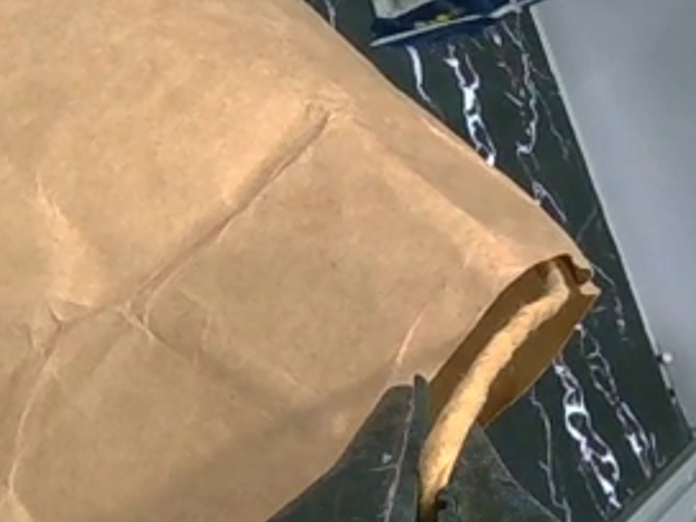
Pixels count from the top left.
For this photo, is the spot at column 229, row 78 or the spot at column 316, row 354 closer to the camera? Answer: spot at column 316, row 354
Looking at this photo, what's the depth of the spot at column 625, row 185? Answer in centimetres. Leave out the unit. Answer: 78.1
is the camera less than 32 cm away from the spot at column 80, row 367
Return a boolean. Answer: True
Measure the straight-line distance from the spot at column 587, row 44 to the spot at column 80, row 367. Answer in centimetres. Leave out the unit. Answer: 67.3
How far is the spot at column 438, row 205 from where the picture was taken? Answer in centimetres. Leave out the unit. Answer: 17.3
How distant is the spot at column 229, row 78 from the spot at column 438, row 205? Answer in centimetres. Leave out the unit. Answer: 5.2
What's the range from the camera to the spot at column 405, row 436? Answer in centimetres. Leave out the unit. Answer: 12.0
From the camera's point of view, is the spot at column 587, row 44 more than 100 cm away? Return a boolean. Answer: False
